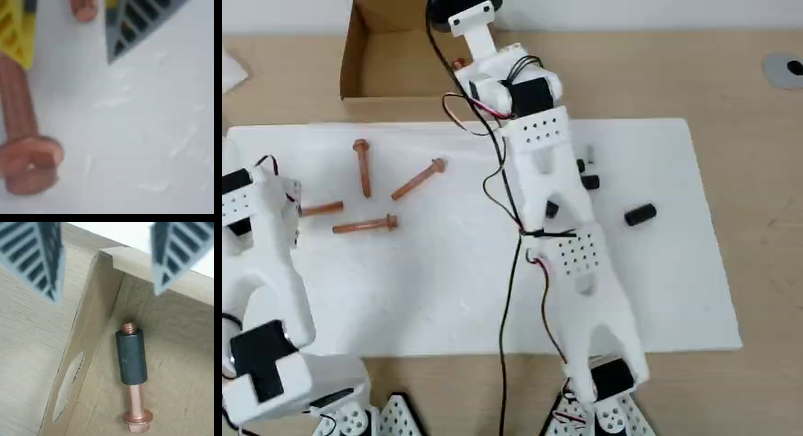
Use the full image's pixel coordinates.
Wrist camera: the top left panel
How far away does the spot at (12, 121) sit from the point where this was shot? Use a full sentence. The camera is separated from the spot at (12, 121) by 12.2 centimeters.
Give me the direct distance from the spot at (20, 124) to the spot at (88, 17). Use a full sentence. Taking depth into account, the spot at (20, 124) and the spot at (88, 17) are 7.3 centimeters apart.
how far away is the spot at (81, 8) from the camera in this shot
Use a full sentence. The photo places the spot at (81, 8) at a depth of 12.7 centimeters.
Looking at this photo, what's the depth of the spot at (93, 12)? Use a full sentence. Seen from the camera, the spot at (93, 12) lies at a depth of 13.3 centimeters.
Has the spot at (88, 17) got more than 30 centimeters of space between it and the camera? nope
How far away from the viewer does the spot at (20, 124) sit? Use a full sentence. The spot at (20, 124) has a depth from the camera of 12.2 centimeters.
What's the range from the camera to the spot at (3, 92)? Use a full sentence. The spot at (3, 92) is at a depth of 12.5 centimeters.
